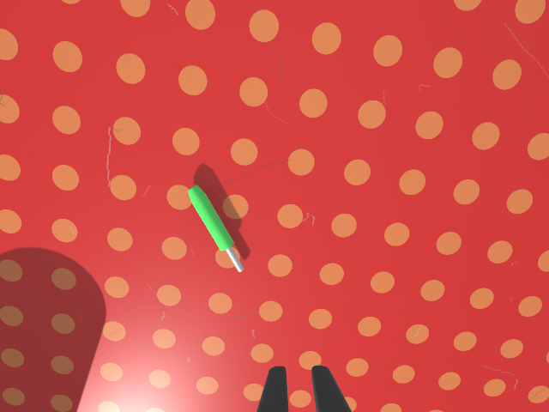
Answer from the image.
[INFO] pre-approach end effector alignment for the plug (inches; positive means left and down): (+1.6, -0.4)
[INFO] the plug distance along gripper axis (inches): 4.1
[INFO] EE-frame vertical error the surface at (398, 203) (inches; count down as positive): -0.8
[INFO] remaining stroke from the fingertips to the surface at (67, 109) (inches): 4.5
[INFO] the surface at (478, 36) sideways correction (inches; positive means left): -3.9
[INFO] sideways alignment to the surface at (67, 109) (inches; positive means left): +4.7
[INFO] the surface at (398, 203) distance along gripper axis (inches): 4.5
